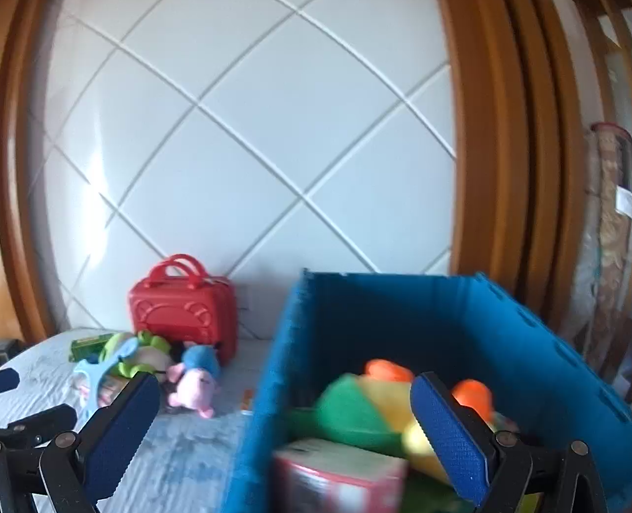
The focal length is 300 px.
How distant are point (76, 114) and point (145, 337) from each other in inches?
32.10

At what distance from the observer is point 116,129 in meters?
0.75

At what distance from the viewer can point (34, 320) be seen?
2.573ft

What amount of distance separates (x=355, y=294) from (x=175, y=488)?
0.51 metres

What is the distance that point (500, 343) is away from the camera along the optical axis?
1.493 feet

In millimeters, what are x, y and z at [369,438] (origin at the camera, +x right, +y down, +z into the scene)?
(44, 135, 196)

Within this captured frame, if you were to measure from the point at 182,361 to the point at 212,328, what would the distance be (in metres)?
0.11

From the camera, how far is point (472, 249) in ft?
2.47

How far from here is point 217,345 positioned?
696 mm

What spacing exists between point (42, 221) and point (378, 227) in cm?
120.6

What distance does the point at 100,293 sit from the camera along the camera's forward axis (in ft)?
2.88

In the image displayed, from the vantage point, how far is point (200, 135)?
77.2 centimetres

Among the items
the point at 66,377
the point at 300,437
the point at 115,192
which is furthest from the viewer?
the point at 115,192

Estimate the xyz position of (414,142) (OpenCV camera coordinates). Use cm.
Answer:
(28.3, -32.6, 78.9)

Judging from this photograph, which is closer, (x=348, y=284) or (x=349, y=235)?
(x=348, y=284)

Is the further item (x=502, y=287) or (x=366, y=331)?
(x=502, y=287)

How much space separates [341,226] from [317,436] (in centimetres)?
67.5

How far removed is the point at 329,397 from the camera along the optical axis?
24.5 cm

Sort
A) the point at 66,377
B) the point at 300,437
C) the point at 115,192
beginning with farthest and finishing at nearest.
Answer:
the point at 115,192 > the point at 66,377 > the point at 300,437

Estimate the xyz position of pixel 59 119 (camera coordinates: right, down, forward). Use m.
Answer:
(-0.893, -0.530, 0.716)

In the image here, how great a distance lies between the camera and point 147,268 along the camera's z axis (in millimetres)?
861

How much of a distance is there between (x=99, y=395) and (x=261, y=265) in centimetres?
56.9

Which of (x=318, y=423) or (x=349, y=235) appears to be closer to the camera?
(x=318, y=423)
